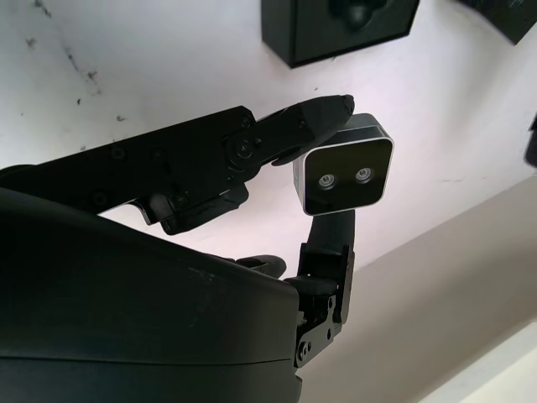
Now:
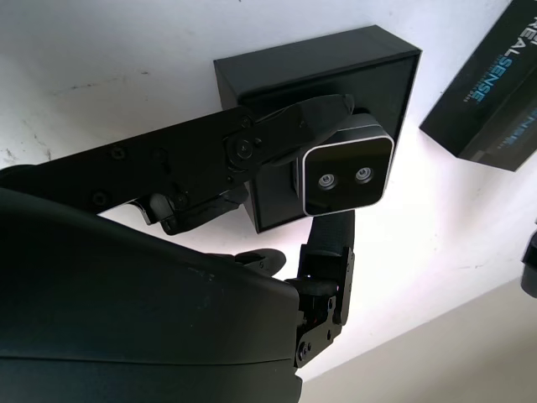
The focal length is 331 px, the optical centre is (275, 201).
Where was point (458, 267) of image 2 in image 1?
[441, 179]
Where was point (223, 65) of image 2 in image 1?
out of view
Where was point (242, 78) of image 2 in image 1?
out of view
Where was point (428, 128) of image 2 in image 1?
out of view
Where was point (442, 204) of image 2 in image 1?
[440, 96]
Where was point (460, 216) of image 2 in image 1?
[453, 115]
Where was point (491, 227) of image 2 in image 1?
[475, 134]
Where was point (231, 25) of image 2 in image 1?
out of view
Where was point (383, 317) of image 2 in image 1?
[370, 231]
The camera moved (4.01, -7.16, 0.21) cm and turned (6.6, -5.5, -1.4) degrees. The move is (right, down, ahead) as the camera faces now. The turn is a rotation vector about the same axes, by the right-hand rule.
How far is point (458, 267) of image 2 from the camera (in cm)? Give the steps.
Same point in image 1: (441, 179)
Lens distortion: small
Corrected for the turn = (441, 179) rotated by (-6.6, 5.5, 1.4) degrees = (483, 222)
Disparity in y = 222 - 267 = -45 px
Pixels from centre = 222 - 201 = 21 px
Depth = (focal length * move down - pixels from centre * move ahead) / disparity = (331 * (-7.16) - 21 * 0.21) / (-45) = (-2369.96 - 4.41) / (-45) = -2374.37 / (-45) = 52.8 cm
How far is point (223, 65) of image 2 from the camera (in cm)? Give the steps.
Same point in image 1: out of view, so can't triangulate
Depth: about 14.9 cm
